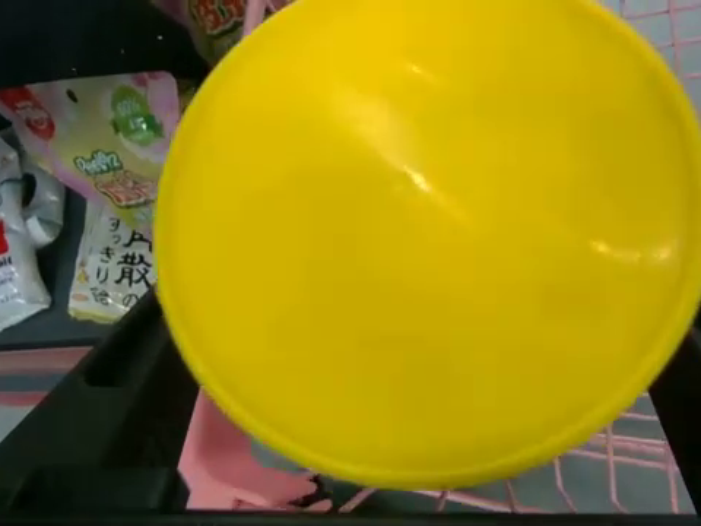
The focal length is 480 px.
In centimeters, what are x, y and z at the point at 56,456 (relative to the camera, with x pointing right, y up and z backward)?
(-4.1, -2.7, -7.0)

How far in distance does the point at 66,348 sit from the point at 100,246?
12.1 centimetres

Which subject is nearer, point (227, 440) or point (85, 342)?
point (227, 440)

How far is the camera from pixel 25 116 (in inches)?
13.44

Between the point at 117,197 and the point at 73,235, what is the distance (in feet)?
0.83

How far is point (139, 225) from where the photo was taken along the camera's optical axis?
1.314ft

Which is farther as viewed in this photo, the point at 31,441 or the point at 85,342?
the point at 85,342

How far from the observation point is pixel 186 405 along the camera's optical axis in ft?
0.32

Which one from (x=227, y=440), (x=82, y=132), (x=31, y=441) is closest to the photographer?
(x=31, y=441)

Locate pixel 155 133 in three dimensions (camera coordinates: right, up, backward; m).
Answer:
(-0.110, 0.073, -0.284)

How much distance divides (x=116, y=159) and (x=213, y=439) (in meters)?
0.22

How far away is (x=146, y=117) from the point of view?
0.925 ft

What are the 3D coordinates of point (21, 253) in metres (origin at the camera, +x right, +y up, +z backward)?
(-0.356, 0.010, -0.549)

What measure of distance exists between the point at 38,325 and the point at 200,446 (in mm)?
478

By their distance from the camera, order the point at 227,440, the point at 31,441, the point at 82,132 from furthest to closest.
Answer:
the point at 82,132, the point at 227,440, the point at 31,441

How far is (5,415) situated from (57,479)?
1.49 m

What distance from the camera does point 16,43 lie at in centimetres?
51.8

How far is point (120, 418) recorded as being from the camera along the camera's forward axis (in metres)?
0.07

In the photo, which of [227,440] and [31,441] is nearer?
[31,441]

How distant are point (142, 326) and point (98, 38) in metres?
0.52

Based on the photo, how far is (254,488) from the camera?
0.551 ft

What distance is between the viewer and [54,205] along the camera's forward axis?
0.58m

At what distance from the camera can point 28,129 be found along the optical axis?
35.0 centimetres
